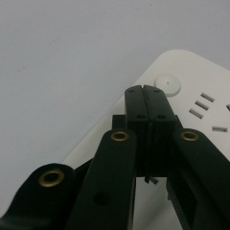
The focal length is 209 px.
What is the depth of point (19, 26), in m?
0.194
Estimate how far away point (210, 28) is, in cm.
18.4
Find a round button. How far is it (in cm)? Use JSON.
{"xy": [168, 84], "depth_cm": 12.0}
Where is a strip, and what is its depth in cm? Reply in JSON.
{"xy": [216, 119], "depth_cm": 11.1}
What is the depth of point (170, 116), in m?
0.086
